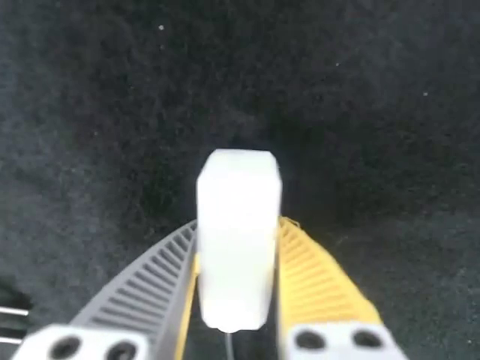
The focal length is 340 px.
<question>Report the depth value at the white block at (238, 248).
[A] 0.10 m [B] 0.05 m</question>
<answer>A</answer>
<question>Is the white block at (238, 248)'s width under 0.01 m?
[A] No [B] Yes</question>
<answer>A</answer>
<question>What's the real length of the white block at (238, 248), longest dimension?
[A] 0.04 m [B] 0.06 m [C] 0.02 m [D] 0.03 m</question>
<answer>B</answer>
